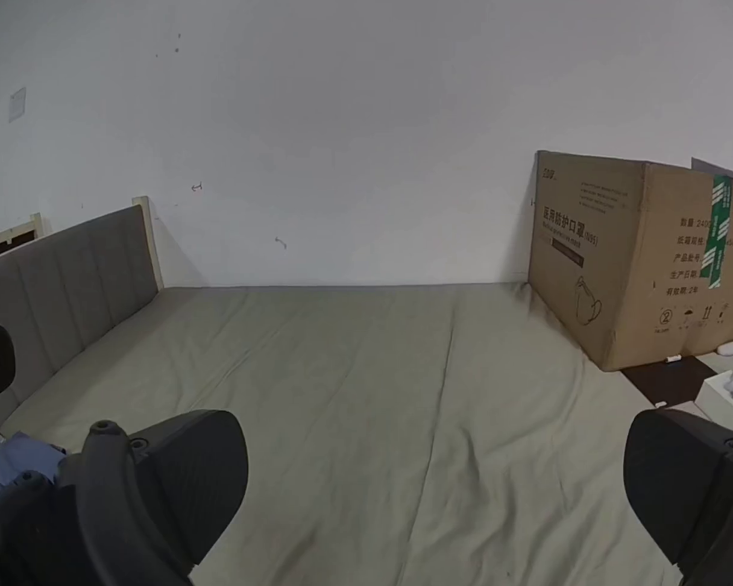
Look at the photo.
pixel (293, 389) depth: 72.9 cm
pixel (310, 494) / pixel (513, 266) distance: 104.9 cm
distance from camera to pixel (185, 338): 94.0 cm
pixel (686, 135)/pixel (673, 374) farther from lens: pixel (686, 135)
Distance (pixel (686, 135), pixel (293, 389)): 171.4 cm
pixel (310, 494) range from camera: 48.1 cm
camera range to pixel (454, 147): 105.0 cm
